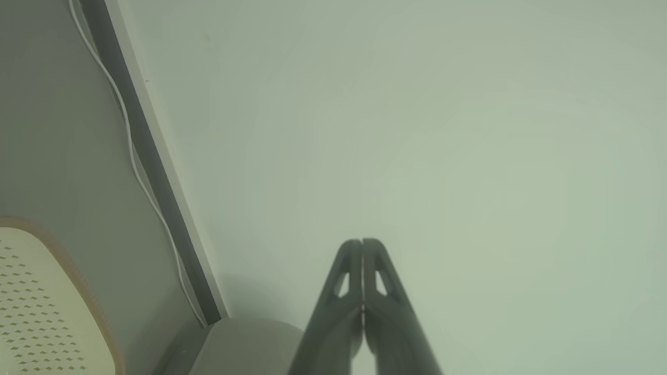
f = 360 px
Which has the larger depth value, pixel (16, 332) or pixel (449, 4)?
[A] pixel (16, 332)
[B] pixel (449, 4)
-> [B] pixel (449, 4)
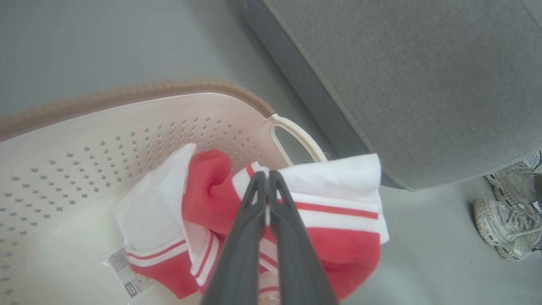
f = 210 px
Which has the larger depth value, pixel (357, 66) or pixel (192, 36)?
[A] pixel (357, 66)
[B] pixel (192, 36)
-> [B] pixel (192, 36)
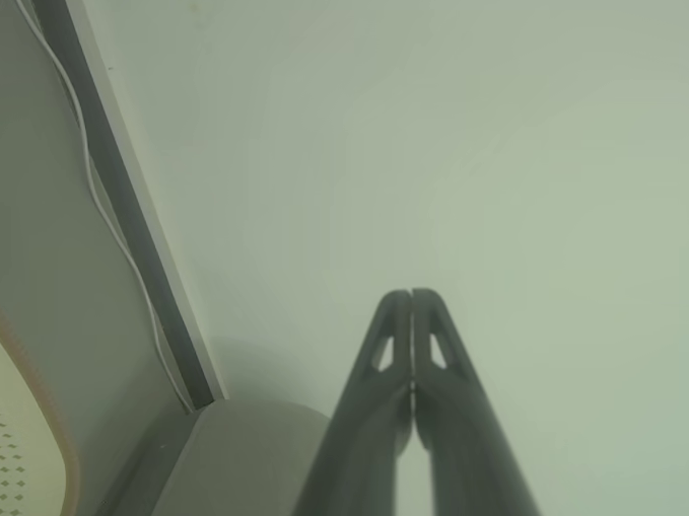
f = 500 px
Which has the larger depth value, pixel (1, 292) or pixel (210, 219)?
[A] pixel (1, 292)
[B] pixel (210, 219)
-> [B] pixel (210, 219)
